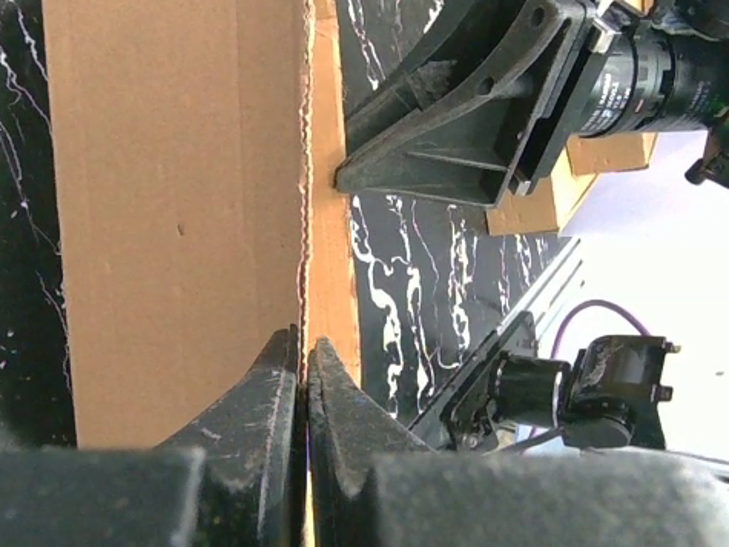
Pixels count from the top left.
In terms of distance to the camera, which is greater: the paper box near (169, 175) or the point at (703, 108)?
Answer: point at (703, 108)
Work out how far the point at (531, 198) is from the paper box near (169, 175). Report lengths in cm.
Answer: 42
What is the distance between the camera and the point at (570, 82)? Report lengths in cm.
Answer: 27
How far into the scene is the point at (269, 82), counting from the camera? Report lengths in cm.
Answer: 16
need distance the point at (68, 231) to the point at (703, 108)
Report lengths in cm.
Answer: 30
